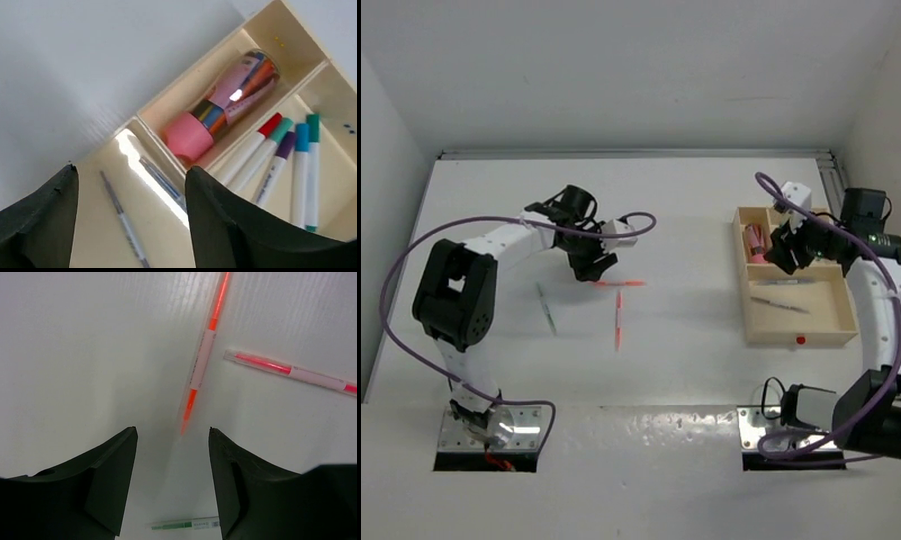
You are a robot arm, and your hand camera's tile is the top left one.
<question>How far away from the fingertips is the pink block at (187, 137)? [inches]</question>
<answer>6.5in</answer>
